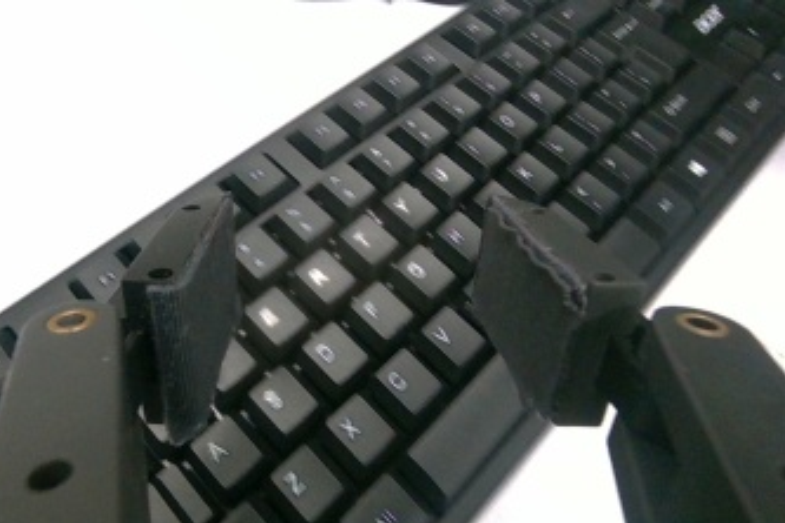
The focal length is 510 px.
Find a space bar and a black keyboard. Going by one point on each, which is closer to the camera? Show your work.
Space bar: at (453, 448), depth ≈ 13.2 cm
Black keyboard: at (604, 111), depth ≈ 19.3 cm
Comparison: 13.2 < 19.3
Answer: space bar
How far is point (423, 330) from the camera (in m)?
0.146
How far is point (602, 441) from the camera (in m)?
0.151
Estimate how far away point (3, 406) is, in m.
0.061
